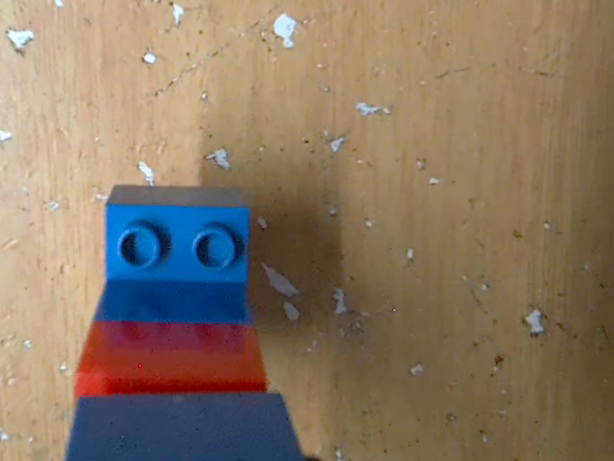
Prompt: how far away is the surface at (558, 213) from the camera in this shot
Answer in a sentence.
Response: By my estimate, the surface at (558, 213) is 21.6 cm from the camera.

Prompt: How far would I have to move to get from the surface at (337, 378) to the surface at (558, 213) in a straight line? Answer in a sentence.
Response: Going straight from the surface at (337, 378) to the surface at (558, 213) covers 8.2 cm.

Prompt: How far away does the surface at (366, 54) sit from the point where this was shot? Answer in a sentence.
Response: The surface at (366, 54) has a depth from the camera of 19.0 cm.

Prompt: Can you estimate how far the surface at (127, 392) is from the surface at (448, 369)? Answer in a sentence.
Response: As the crow flies, the surface at (448, 369) to the surface at (127, 392) is 14.4 cm.

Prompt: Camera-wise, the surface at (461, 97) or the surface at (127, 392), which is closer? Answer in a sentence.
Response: Between the surface at (461, 97) and the surface at (127, 392), the lens is nearest to the surface at (127, 392).

